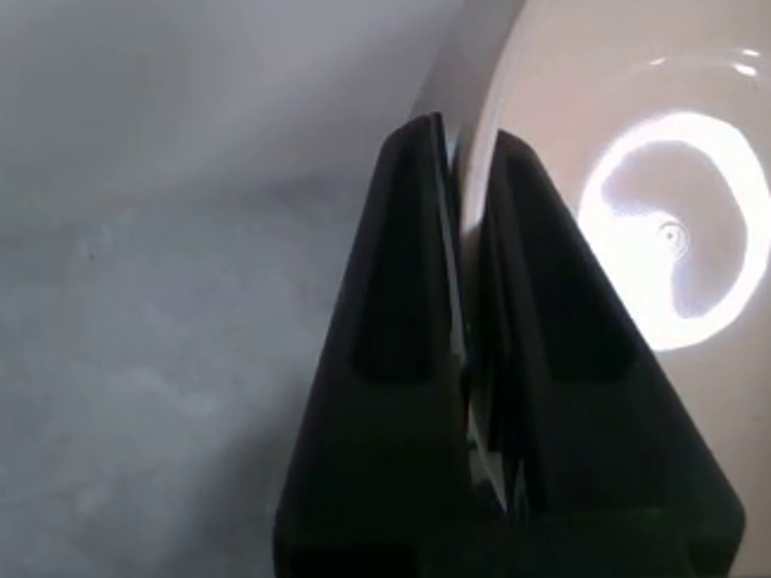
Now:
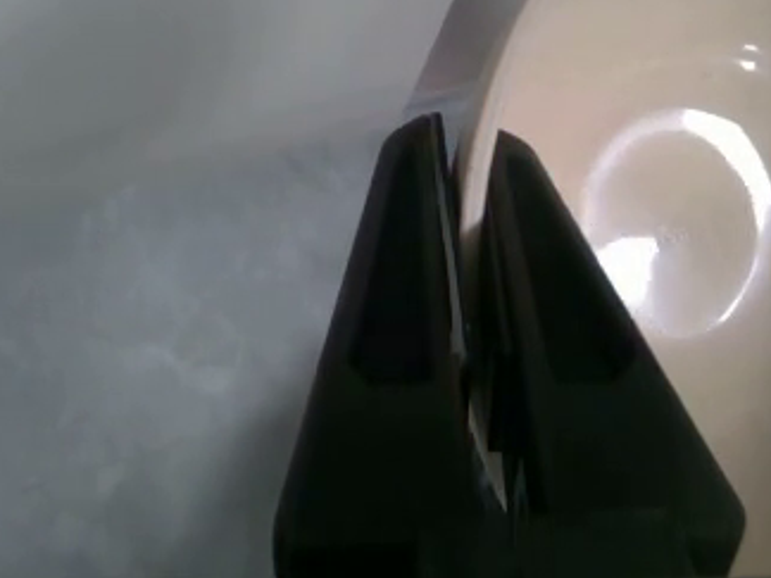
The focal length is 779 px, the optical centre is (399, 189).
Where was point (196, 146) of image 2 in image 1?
[196, 170]
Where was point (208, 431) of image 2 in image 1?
[191, 455]
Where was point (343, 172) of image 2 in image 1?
[331, 206]
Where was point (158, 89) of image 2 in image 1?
[171, 109]
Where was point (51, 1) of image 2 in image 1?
[94, 17]
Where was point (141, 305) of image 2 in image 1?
[130, 329]
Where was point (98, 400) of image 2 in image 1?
[84, 421]
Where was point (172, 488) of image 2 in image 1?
[153, 511]
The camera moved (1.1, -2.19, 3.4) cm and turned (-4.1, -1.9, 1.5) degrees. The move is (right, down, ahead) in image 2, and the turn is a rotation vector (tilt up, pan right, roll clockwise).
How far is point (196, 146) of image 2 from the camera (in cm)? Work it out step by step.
In image 1: (196, 170)
Lens distortion: small
With the camera's turn undone = (196, 170) rotated by (4.1, 1.9, -1.5) degrees = (221, 119)
Parallax in y = 119 − 146 = -27 px
Pixels from centre = 119 − 189 = -70 px
Depth = (focal length × move down − pixels from centre × move ahead) / parallax = (779 × (-2.19) − (-70) × 3.4) / (-27) = (-1706.01 − (-238)) / (-27) = -1468.01 / (-27) = 54.4 cm
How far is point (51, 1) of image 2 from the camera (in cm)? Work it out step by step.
In image 1: (94, 17)
Lens distortion: small
With the camera's turn undone = (94, 17) rotated by (4.1, 1.9, -1.5) degrees = (113, -32)
Parallax in x = 113 − 51 = 62 px
Pixels from centre = 113 − 399 = -286 px
Depth = (focal length × move right − pixels from centre × move ahead) / parallax = (779 × 1.1 − (-286) × 3.4) / 62 = (856.9 − (-972.4)) / 62 = 1829.3 / 62 = 29.5 cm
